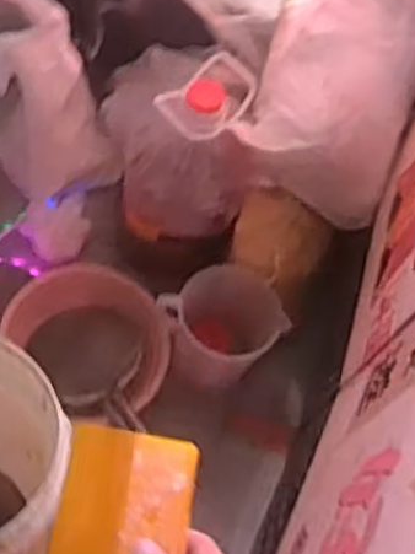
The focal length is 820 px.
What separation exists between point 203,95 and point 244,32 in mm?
255

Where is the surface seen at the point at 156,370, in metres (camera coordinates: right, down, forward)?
(-0.109, 0.193, 1.704)

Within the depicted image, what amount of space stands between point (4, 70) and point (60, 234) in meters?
0.552

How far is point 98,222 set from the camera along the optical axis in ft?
6.154

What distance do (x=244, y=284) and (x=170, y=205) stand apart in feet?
0.696

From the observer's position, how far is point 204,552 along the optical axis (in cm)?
66.3

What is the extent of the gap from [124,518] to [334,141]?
989 mm

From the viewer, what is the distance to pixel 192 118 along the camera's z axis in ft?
4.845

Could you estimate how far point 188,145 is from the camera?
145.9 cm

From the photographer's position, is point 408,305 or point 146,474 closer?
point 146,474

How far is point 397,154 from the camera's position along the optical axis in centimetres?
159.1

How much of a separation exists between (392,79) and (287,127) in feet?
0.684

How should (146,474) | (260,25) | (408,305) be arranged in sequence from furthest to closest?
(260,25)
(408,305)
(146,474)

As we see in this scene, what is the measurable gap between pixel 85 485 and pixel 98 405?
0.972m

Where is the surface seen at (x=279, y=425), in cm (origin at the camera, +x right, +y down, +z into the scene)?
(15.0, 32.0, 181.3)

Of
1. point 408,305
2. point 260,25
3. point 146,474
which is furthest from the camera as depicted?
point 260,25

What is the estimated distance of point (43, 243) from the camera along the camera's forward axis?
180.7cm

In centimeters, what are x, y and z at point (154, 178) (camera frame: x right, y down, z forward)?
(-10.4, -18.8, 156.0)

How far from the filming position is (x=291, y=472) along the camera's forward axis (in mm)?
1575

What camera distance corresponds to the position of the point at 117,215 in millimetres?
1869

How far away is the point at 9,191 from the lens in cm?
199.9

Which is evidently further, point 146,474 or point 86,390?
point 86,390
